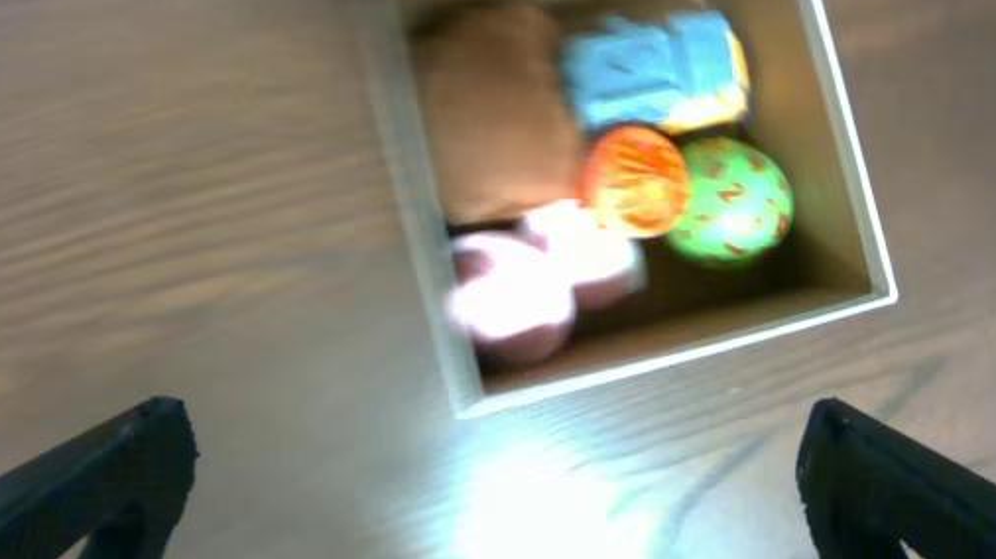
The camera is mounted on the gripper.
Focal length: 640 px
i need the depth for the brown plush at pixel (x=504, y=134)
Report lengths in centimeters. 28.9 cm.
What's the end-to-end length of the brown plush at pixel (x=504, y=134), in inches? 4.1 in.
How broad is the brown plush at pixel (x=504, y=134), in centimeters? 6.5 cm.
